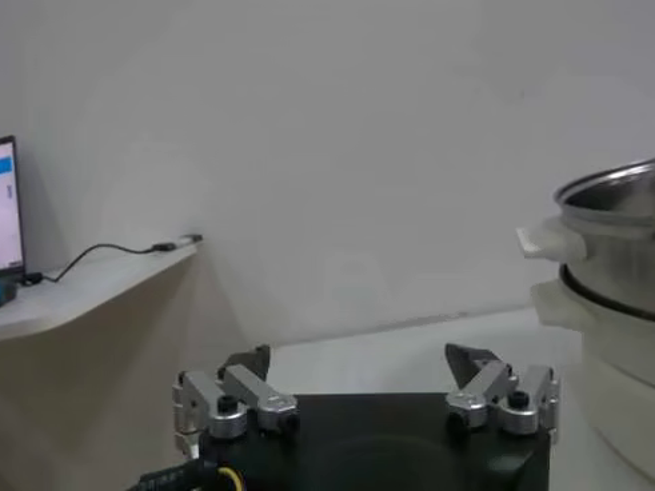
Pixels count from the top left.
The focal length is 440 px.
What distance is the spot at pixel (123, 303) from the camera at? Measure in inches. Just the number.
32.9

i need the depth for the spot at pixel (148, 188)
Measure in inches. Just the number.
30.6

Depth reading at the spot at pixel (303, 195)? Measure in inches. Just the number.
28.9

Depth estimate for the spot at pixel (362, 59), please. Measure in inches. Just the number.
26.5

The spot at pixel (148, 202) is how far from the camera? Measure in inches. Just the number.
30.9

